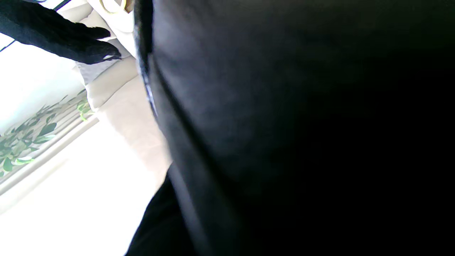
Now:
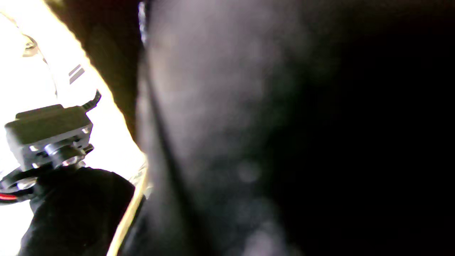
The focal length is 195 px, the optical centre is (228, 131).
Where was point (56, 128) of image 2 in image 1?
out of view
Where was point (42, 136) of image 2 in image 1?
out of view
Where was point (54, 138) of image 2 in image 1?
out of view
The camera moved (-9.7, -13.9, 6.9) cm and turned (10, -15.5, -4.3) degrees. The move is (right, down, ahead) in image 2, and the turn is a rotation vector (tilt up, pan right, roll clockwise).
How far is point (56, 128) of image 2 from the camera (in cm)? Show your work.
Match in image 1: out of view, so can't triangulate
Estimated depth: about 12.2 cm
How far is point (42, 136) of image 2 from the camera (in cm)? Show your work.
Match in image 1: out of view, so can't triangulate
Estimated depth: about 11.5 cm
